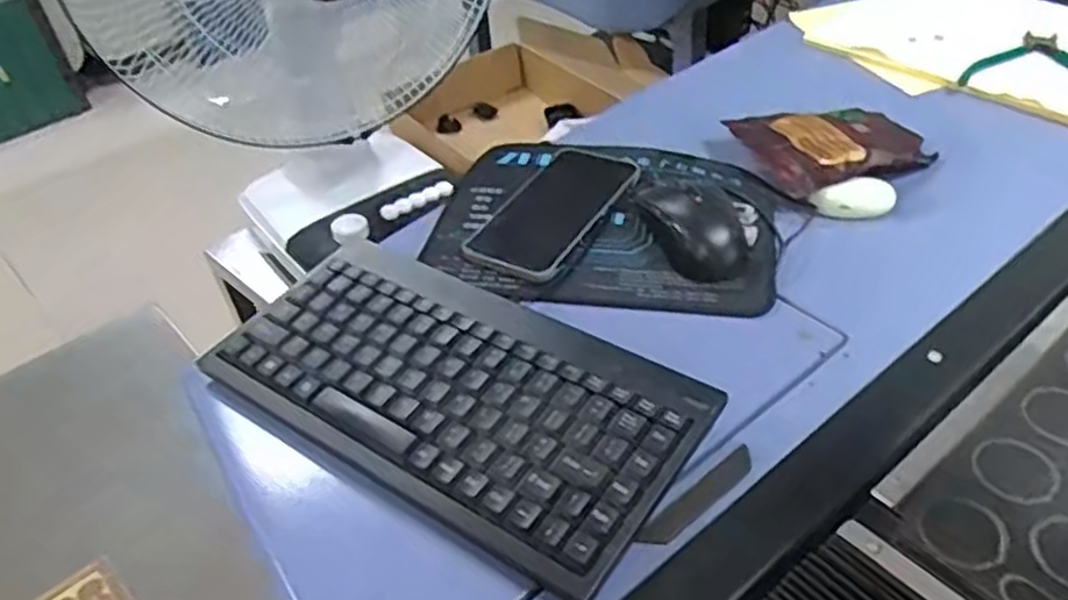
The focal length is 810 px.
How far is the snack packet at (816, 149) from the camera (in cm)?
70.2
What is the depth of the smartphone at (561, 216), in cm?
63.6
